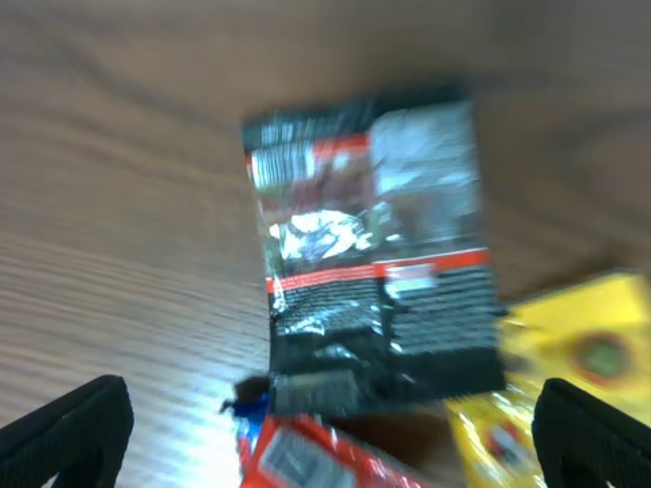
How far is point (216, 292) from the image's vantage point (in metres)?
0.25

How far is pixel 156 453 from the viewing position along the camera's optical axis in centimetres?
25.1

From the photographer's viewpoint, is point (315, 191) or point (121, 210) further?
point (121, 210)

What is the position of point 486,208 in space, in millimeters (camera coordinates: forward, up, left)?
(237, 19, -87)

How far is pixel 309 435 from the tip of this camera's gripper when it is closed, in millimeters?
135

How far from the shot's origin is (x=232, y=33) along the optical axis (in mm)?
243

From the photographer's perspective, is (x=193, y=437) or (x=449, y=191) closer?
(x=449, y=191)

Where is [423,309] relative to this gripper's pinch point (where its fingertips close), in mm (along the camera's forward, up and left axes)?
(120, 2, -48)

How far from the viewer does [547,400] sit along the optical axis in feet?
0.29

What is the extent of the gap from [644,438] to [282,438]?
0.584 ft

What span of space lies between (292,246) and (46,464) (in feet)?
0.53

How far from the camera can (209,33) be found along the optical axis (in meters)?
0.24

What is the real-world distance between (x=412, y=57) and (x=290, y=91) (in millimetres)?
69

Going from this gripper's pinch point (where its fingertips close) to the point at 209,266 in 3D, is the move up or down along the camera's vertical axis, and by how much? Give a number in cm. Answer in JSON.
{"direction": "up", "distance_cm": 2.1}

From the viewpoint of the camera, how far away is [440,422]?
0.24 metres

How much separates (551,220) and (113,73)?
0.26 metres

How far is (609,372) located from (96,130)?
0.29m

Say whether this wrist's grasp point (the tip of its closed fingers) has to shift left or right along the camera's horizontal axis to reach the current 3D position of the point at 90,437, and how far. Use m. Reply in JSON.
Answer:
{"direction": "left", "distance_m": 0.044}

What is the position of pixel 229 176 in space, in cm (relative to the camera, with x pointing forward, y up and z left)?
(24.5, 3.7, 5.3)

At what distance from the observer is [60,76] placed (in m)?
0.25

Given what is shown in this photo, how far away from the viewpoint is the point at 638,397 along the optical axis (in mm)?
200

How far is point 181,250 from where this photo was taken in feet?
0.81

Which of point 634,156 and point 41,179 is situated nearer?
point 634,156

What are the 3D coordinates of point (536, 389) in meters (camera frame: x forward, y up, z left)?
(0.213, -0.071, -0.103)

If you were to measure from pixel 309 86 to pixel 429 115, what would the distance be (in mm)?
67
